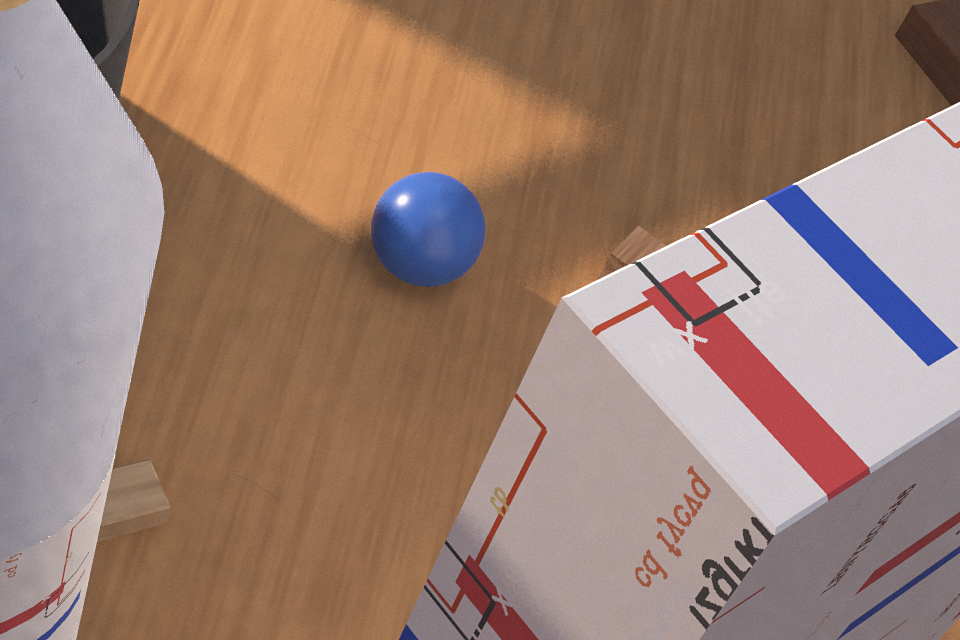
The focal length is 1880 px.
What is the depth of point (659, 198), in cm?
77.8
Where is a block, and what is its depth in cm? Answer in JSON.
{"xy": [133, 501], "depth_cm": 60.8}
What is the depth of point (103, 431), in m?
0.416
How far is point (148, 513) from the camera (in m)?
0.608
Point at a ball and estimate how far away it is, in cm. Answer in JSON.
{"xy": [428, 229], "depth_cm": 68.1}
